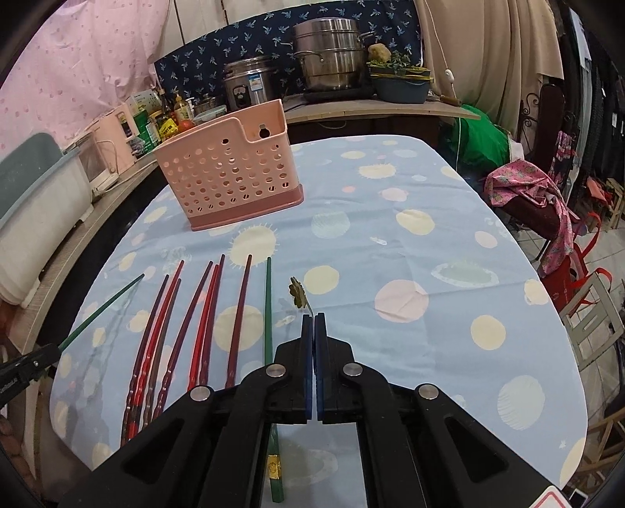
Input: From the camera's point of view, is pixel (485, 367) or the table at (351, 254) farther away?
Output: the table at (351, 254)
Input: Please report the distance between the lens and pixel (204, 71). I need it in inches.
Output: 35.6 in
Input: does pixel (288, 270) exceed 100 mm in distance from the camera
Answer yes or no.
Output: yes
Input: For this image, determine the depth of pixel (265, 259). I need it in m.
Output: 0.269 m
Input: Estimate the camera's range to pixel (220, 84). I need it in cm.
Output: 99.1 cm
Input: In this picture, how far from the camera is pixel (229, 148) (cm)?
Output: 26.5 cm
